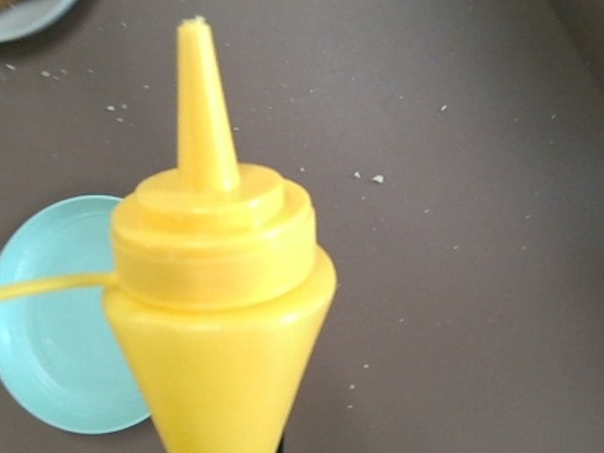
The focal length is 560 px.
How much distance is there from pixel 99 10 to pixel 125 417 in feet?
1.203

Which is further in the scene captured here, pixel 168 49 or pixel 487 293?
pixel 168 49

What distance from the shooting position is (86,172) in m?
0.503

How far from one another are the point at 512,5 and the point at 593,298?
243 mm

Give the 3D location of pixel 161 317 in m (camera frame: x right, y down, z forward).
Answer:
(-0.024, 0.016, 0.096)

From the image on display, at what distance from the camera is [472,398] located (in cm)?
43.3

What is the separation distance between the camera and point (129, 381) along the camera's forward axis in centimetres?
46.9

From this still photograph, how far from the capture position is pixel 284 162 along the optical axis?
47.7 cm

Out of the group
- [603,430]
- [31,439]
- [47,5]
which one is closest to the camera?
[603,430]

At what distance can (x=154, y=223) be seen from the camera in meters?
0.100

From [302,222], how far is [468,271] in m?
0.367

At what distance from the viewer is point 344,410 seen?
0.446 m

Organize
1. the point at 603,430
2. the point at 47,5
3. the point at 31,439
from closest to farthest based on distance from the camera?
the point at 603,430 → the point at 31,439 → the point at 47,5

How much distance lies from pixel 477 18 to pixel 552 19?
0.058 meters

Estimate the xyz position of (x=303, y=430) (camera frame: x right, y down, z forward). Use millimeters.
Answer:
(1, 166, 448)

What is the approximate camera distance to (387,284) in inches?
17.82

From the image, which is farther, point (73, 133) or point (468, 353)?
point (73, 133)

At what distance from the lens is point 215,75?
0.100m

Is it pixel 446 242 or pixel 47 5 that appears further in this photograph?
pixel 47 5

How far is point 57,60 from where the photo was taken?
520 millimetres

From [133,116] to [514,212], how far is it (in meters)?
0.335

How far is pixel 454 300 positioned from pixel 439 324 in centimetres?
2.3

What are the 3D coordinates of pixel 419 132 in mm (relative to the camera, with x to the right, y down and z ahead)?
(95, -76, 463)
